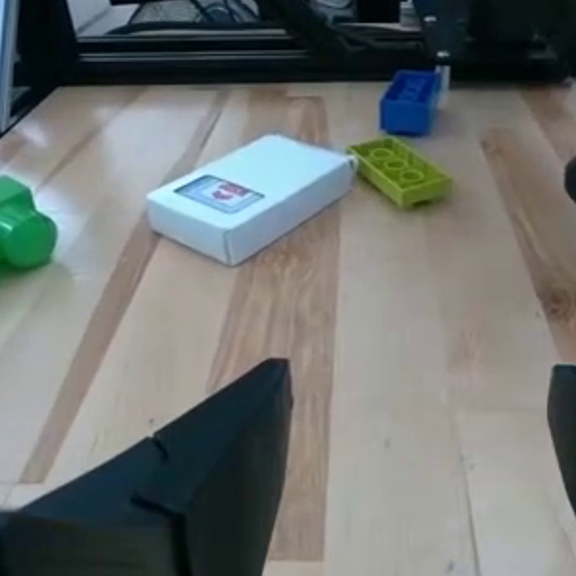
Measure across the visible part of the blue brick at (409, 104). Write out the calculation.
True size ≈ 3.6 cm
Edge pixels: (380, 104), (436, 104)
Apparent size = 436 - 380 = 56 px
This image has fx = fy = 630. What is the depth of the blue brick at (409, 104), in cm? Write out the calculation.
Distance = focal length · true size / apparent size = 630 · 3.6 / 56 = 40.5 cm
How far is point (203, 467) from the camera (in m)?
0.07
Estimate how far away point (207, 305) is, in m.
0.27
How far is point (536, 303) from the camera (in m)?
0.27
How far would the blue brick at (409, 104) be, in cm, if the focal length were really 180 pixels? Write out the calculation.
Distance = focal length · true size / apparent size = 180 · 3.6 / 56 = 11.6 cm
